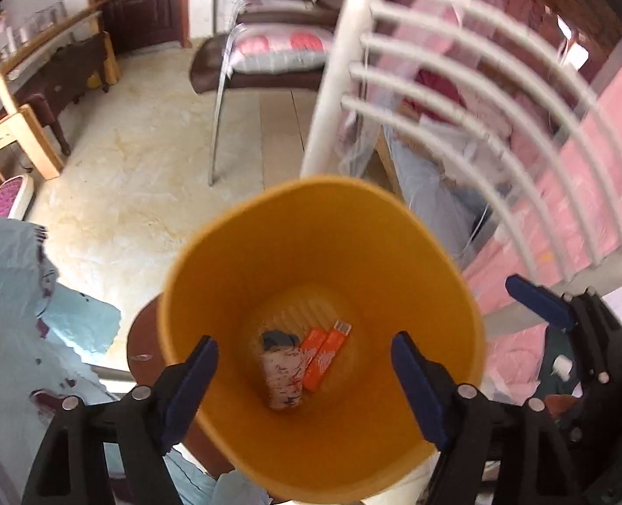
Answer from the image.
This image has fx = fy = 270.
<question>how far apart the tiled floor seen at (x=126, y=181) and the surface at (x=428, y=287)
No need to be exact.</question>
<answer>1.18 m</answer>
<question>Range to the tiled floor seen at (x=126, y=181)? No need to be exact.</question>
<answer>0.92 m</answer>
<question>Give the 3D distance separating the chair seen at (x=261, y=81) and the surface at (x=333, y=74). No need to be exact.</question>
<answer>0.57 m</answer>
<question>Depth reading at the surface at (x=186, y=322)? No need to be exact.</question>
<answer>0.17 m</answer>
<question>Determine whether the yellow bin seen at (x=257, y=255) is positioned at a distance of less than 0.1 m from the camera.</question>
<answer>no</answer>
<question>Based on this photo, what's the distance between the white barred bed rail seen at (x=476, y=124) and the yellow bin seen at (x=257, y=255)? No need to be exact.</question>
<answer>0.23 m</answer>
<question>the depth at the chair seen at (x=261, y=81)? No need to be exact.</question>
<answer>0.66 m</answer>
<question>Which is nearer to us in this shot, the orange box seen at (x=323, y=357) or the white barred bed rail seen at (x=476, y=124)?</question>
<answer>the white barred bed rail</answer>
